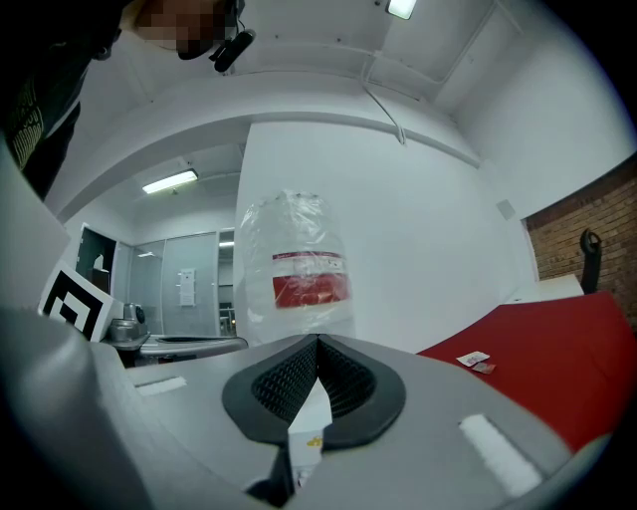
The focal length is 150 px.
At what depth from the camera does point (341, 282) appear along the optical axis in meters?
0.300

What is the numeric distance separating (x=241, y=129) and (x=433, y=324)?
59.99 inches

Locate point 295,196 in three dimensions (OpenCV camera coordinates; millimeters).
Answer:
(-50, -125, 300)

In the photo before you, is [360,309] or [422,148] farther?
[422,148]

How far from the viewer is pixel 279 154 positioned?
2.140 feet

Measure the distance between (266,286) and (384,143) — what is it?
41.38 inches

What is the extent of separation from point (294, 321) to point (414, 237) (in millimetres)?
663

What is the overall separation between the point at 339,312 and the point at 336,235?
6.35 inches

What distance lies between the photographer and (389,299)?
0.560m

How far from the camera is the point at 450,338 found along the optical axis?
530mm

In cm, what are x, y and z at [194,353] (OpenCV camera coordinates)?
(-10.7, 8.3, 9.4)

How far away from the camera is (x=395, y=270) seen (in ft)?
1.935

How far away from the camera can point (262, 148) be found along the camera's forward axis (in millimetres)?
651

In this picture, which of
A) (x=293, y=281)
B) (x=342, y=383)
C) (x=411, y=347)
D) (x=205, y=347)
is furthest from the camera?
(x=411, y=347)

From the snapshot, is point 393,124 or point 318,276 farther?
point 393,124

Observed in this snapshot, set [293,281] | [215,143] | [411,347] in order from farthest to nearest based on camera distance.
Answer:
[215,143] > [411,347] > [293,281]

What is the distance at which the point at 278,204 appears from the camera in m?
0.289

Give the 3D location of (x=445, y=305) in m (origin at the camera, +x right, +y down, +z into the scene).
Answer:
(0.607, 0.234, 0.582)

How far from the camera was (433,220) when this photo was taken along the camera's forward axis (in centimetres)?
67.9

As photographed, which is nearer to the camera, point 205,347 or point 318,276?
point 205,347

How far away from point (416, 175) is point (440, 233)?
372 millimetres

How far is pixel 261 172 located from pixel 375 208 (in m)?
0.550

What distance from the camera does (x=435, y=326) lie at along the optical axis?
0.554 meters
